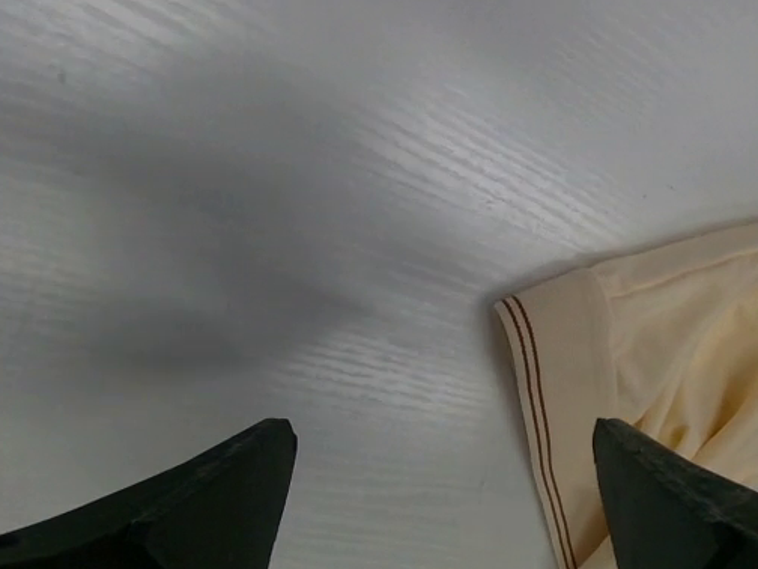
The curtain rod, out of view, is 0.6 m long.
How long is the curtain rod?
The curtain rod is 0.6 m long.
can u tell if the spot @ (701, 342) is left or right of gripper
Right.
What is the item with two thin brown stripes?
A piece of cream fabric
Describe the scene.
A piece of cream-coloured cloth with two dark stripes along its edge lies on a light grey surface with a faint grain. Two black gripper fingers reach in from the bottom corners, the right one overlapping the cloth. The rest of the surface is mostly empty, with soft shadows and reflections.
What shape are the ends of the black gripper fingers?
Tapered with blunt tips
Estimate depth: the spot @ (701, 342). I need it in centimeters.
23.3 centimeters.
